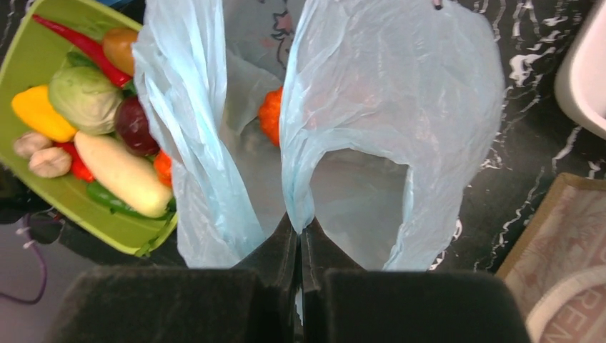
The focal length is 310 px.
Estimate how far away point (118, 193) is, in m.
0.443
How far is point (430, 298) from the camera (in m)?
0.032
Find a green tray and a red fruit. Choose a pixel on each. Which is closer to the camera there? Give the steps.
Green tray: pixel (38, 49), depth ~ 46.7 cm
Red fruit: pixel (131, 119), depth ~ 42.4 cm
Compare the depths: 42.4 < 46.7
Closer to the camera: red fruit
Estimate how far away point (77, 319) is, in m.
0.031
